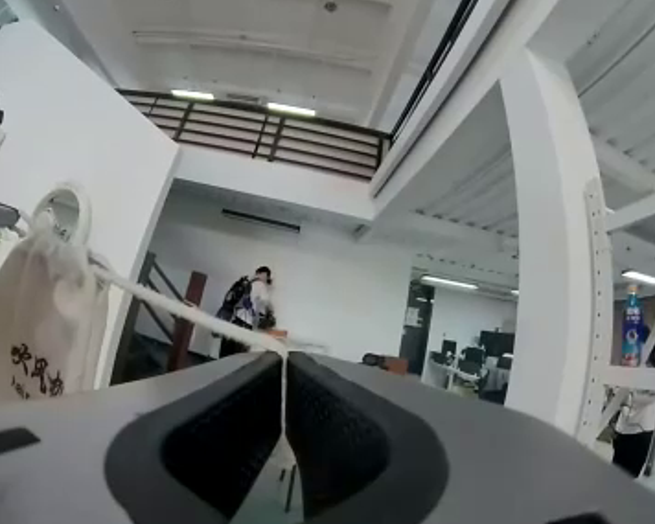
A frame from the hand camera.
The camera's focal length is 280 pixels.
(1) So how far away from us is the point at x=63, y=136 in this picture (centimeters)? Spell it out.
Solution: One hundred forty-six centimetres
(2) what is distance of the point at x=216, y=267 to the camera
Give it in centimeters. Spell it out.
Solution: Three hundred ninety-eight centimetres
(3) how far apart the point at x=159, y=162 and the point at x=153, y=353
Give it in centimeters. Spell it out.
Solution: Two hundred twenty-seven centimetres
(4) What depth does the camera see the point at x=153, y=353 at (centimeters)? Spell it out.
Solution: Two hundred seventy-eight centimetres
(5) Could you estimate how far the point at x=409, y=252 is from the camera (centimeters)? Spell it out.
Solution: Four hundred fifty-eight centimetres
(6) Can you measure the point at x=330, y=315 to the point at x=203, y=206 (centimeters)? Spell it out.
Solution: Two hundred fifty-nine centimetres
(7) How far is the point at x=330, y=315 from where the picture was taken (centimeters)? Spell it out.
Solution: Four hundred eighteen centimetres
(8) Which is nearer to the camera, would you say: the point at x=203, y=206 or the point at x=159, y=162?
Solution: The point at x=159, y=162
